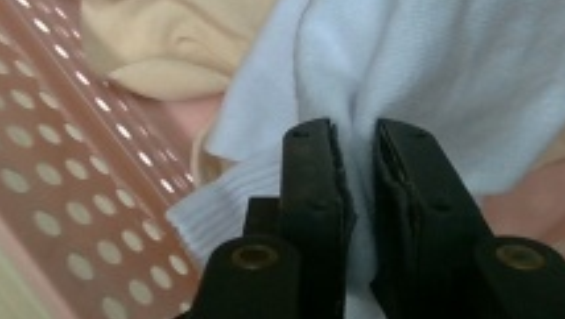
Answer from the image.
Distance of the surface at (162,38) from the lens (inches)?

8.4 inches.

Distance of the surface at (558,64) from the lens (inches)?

5.3 inches.

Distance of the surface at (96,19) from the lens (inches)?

8.5 inches.

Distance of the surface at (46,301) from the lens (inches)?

5.7 inches.

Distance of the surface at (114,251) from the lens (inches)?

6.9 inches.

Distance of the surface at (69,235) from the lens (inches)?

6.4 inches.

